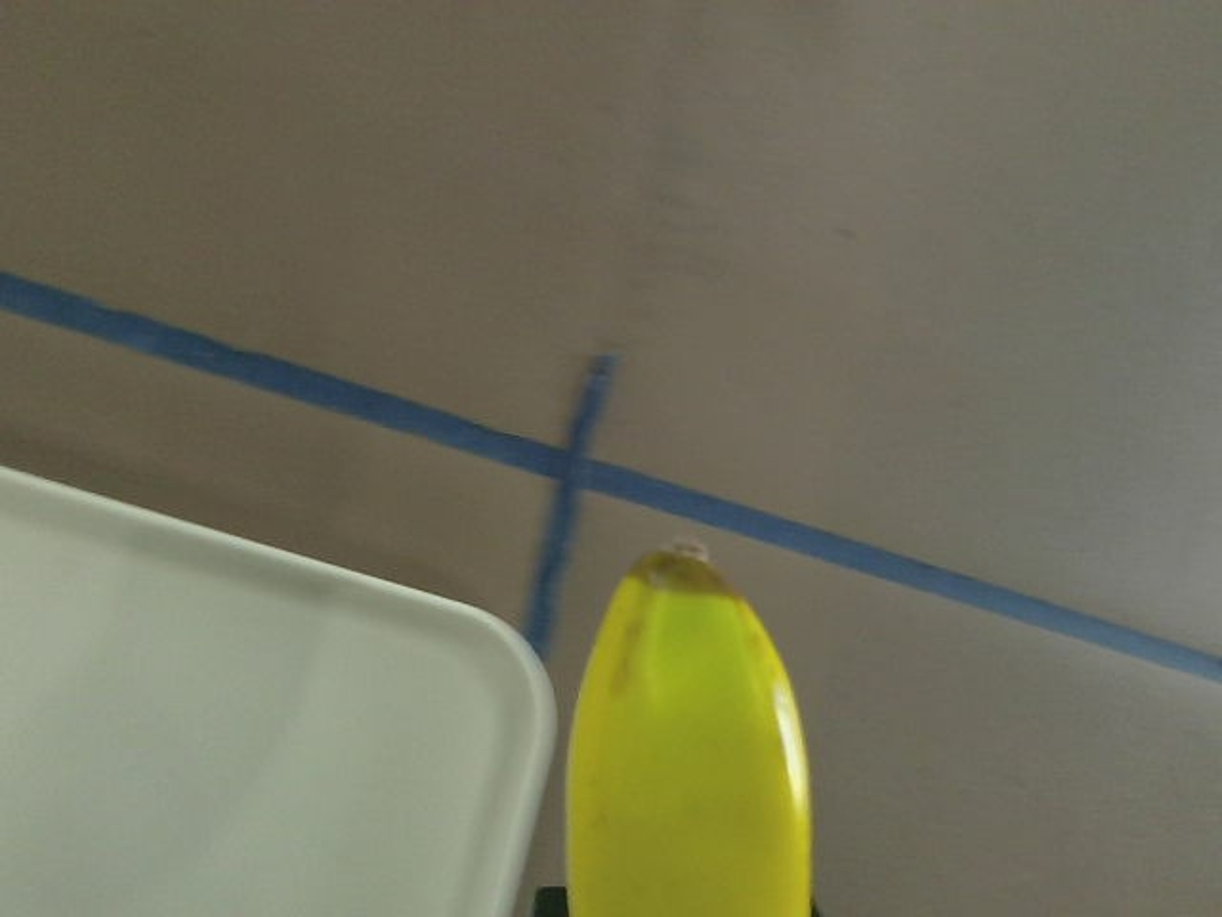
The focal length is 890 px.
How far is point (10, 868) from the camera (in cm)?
23.6
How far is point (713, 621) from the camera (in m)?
0.131
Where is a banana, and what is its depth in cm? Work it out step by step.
Position in the image: (690, 778)
Edges: (571, 732), (800, 732)
Size in the image = 800 - 571 = 229 px
Real size: about 3.4 cm
Depth = focal length * real size / size in the image = 890 * 3.4 / 229 = 13.2 cm
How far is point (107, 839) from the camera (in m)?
0.244
